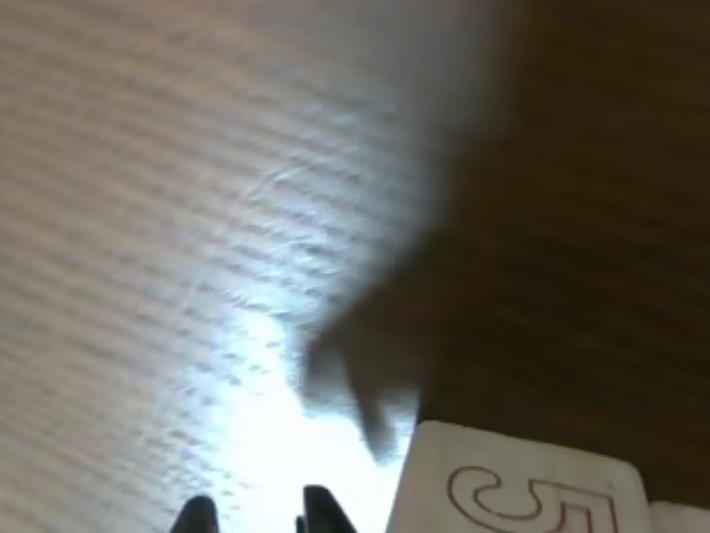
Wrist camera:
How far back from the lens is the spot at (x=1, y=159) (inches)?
That's 4.4 inches.
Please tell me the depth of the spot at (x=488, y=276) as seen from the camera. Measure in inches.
Close to 4.0 inches.
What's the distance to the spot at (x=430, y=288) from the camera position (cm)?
I'd say 10.4 centimetres.
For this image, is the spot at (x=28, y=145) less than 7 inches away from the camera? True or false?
true
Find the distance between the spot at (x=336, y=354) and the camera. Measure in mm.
It's 110 millimetres away.
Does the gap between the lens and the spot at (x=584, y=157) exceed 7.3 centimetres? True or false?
true
